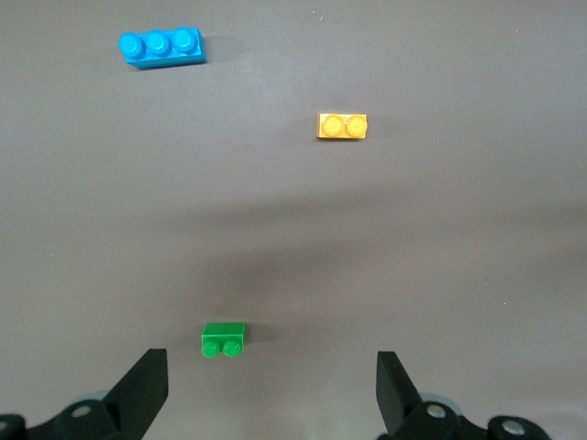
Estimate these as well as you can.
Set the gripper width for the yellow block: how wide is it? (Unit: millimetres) About 29 mm
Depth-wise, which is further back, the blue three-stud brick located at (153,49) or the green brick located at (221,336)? The green brick
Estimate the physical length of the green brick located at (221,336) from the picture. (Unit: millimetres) About 64 mm
